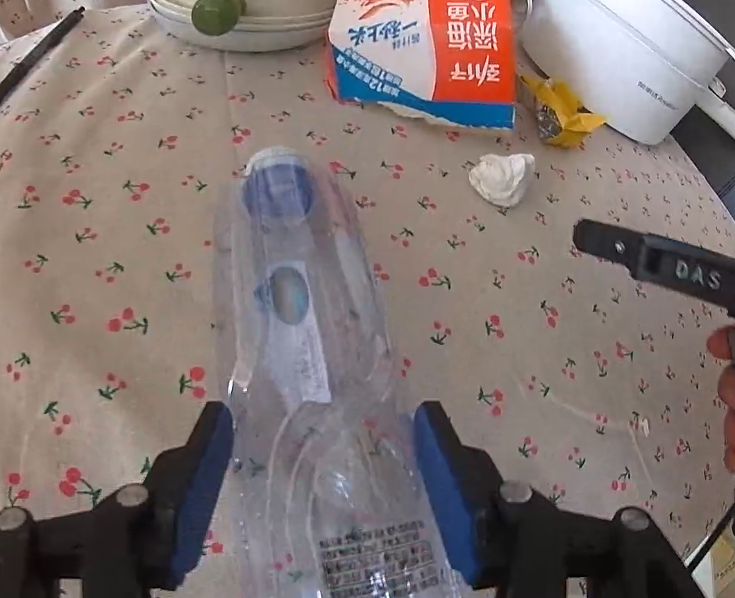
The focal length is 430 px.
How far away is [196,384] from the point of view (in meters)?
0.155

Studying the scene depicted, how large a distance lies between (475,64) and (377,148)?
3.35 inches

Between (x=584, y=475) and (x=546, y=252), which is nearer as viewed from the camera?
(x=584, y=475)

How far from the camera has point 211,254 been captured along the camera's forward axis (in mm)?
187

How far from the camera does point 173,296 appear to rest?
0.562 feet

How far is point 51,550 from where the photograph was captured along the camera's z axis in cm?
5.3

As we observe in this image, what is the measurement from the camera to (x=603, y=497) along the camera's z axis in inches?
7.18

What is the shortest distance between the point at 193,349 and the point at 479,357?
132 mm

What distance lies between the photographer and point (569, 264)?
25.5 centimetres

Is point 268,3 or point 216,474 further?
point 268,3

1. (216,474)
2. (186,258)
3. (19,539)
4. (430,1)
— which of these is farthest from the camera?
(430,1)

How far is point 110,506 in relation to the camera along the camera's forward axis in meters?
0.063

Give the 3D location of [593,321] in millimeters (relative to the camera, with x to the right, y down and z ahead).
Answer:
(140, 13, 238)

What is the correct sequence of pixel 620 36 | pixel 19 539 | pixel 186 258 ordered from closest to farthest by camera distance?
pixel 19 539, pixel 186 258, pixel 620 36

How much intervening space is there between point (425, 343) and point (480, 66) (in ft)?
0.577

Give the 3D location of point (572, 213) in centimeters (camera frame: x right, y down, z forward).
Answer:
(15.0, -6.2, 28.2)

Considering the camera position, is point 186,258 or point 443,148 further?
point 443,148

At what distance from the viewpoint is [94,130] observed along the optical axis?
20.2 cm

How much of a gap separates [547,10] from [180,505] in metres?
0.476

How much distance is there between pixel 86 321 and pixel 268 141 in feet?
0.473

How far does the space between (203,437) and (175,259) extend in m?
0.114

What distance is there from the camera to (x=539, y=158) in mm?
304

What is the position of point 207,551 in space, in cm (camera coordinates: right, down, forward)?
(-5.4, 8.9, 12.3)
